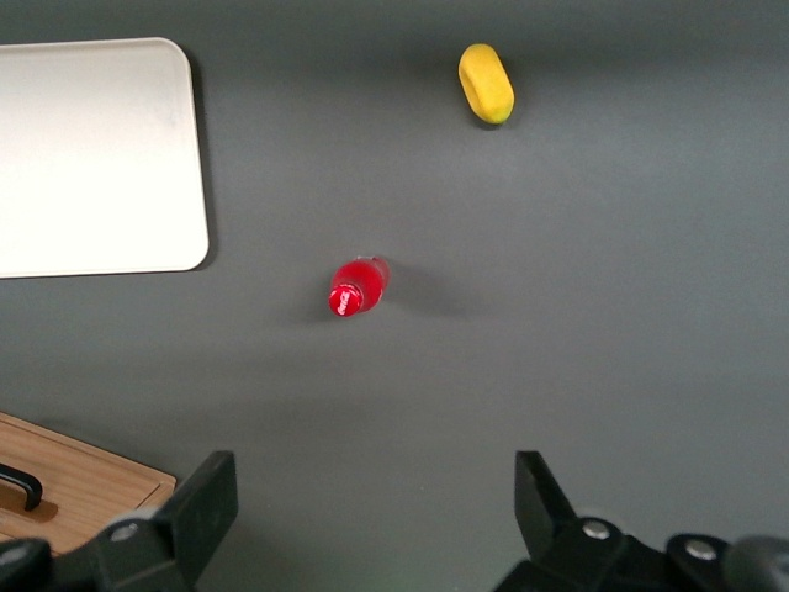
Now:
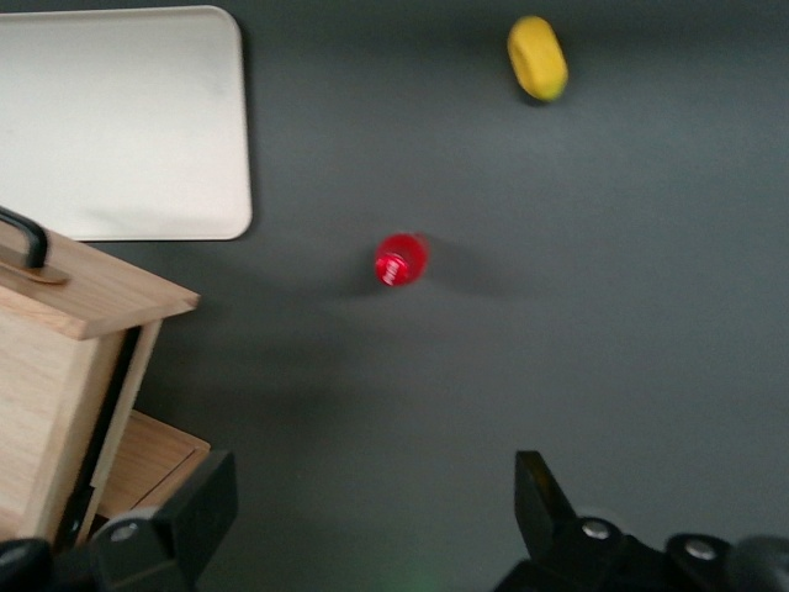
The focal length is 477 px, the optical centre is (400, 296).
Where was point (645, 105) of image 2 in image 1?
[592, 126]
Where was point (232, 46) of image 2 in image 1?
[182, 76]
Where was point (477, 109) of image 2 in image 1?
[430, 133]
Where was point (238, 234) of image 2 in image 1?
[196, 264]
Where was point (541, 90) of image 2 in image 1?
[491, 114]
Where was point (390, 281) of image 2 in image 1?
[343, 311]
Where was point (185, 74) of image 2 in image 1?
[136, 106]
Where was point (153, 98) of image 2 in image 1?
[104, 130]
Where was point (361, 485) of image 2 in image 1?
[332, 512]
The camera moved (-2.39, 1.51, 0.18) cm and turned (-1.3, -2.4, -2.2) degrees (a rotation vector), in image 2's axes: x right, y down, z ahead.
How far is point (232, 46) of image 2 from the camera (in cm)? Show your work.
In image 1: (182, 76)
Lens distortion: small
Corrected for the turn = (182, 76) rotated by (1.3, 2.4, 2.2) degrees = (212, 59)
Shift in x = 212 - 232 = -20 px
Pixels from centre = 212 - 400 = -188 px
Depth = (focal length × move right - pixels from centre × move ahead) / shift = (477 × (-2.39) - (-188) × 0.18) / (-20) = (-1140.03 - (-33.84)) / (-20) = -1106.19 / (-20) = 55.3 cm
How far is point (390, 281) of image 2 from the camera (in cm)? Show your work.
In image 1: (343, 311)
Lens distortion: small
Corrected for the turn = (343, 311) rotated by (1.3, 2.4, 2.2) degrees = (363, 298)
Shift in x = 363 - 390 = -27 px
Pixels from centre = 363 - 400 = -37 px
Depth = (focal length × move right - pixels from centre × move ahead) / shift = (477 × (-2.39) - (-37) × 0.18) / (-27) = (-1140.03 - (-6.66)) / (-27) = -1133.37 / (-27) = 42.0 cm
